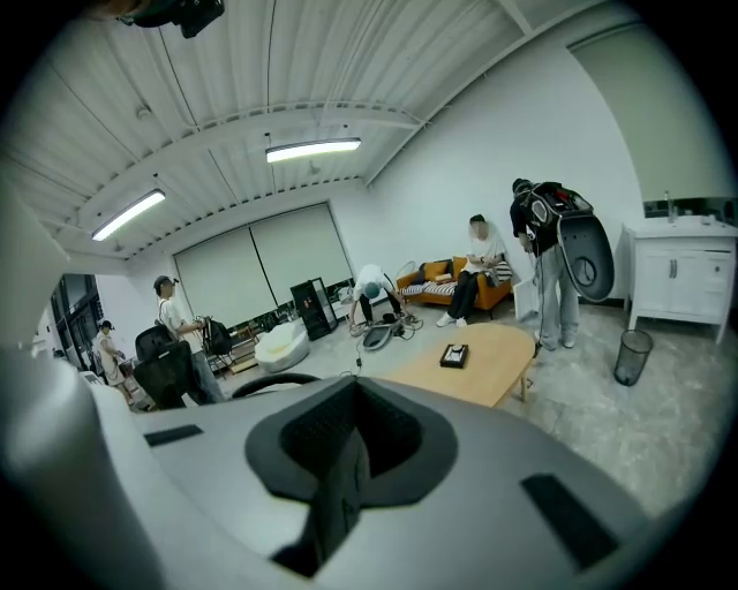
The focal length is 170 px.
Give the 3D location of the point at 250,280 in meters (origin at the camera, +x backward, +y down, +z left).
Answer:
(-2.795, -0.258, 2.014)

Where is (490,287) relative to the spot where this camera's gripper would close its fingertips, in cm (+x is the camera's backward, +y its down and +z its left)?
(-144.4, -12.9, -129.9)

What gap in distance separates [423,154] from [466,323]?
2312 mm

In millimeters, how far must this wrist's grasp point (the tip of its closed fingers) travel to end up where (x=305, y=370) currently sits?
2115

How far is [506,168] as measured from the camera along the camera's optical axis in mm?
1246

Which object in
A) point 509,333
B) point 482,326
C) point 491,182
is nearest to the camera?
point 509,333

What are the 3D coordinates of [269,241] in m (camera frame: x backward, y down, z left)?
(-2.866, -0.972, 1.712)

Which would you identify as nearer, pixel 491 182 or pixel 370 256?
pixel 491 182

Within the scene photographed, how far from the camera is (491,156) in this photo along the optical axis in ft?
4.290

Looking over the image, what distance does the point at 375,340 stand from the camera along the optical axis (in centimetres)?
204.2

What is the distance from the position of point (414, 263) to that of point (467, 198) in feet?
4.883

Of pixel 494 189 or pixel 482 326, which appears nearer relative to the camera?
pixel 482 326

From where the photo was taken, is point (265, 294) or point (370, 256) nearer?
point (265, 294)

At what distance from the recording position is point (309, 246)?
10.320ft

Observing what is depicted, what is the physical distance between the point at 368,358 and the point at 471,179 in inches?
93.73

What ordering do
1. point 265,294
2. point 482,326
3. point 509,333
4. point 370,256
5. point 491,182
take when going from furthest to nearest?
1. point 370,256
2. point 265,294
3. point 491,182
4. point 482,326
5. point 509,333

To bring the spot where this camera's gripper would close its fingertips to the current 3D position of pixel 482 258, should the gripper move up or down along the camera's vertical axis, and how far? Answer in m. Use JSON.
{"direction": "up", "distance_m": 0.458}

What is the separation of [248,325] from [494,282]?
3654 mm

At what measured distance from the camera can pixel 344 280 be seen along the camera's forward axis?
11.385 feet

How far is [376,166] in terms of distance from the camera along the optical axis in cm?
273.6

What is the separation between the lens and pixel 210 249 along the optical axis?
8.064 feet

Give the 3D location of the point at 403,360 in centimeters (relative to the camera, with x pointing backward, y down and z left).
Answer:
(-156.3, 61.4, -36.8)

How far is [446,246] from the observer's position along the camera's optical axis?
2.371m

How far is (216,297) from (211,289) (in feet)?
0.552

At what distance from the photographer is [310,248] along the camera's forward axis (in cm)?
315.8

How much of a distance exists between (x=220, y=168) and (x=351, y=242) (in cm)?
238.9

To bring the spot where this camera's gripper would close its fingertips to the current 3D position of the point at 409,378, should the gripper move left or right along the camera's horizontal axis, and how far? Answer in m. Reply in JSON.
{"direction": "right", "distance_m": 0.217}
